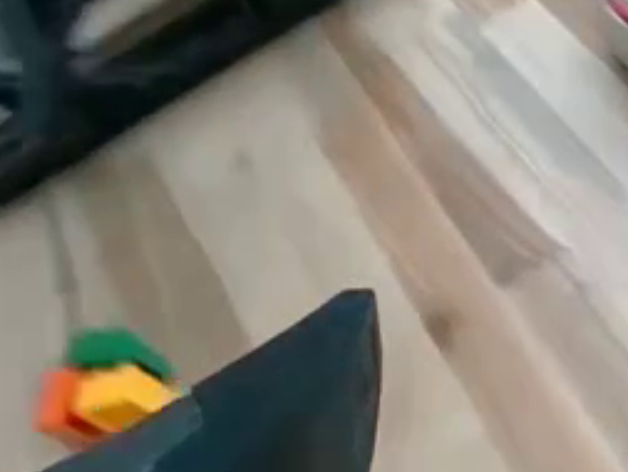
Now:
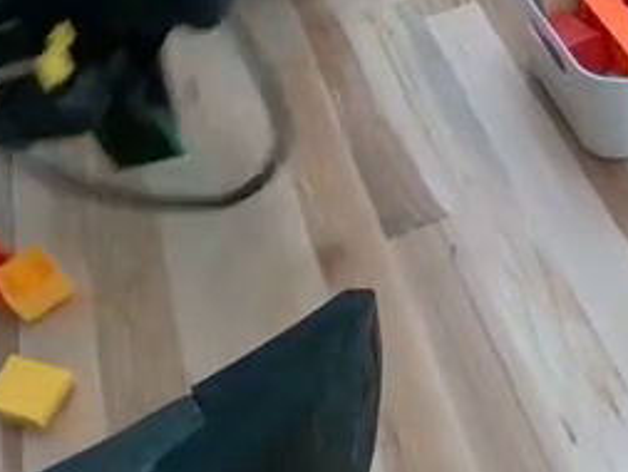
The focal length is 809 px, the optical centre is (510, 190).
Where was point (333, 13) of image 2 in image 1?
[377, 45]
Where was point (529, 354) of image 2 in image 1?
out of view
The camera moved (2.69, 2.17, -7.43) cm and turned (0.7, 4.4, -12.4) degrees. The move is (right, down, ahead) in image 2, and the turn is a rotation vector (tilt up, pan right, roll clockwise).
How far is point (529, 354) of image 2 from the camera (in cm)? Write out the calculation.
In image 1: out of view, so can't triangulate
Depth ≈ 44.5 cm
